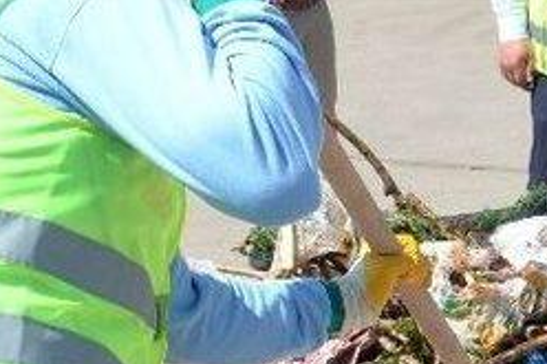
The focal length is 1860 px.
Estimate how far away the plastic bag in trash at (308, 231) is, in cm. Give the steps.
Opposite edges: (342, 205), (273, 276)
Actual size ≈ 23.7 cm
Size in the image = √((342 − 273)² + (276 − 205)²) = 99 px
Distance from the camera = focal length × actual size ÷ size in the image = 1860 × 23.7 ÷ 99 = 445.3 cm
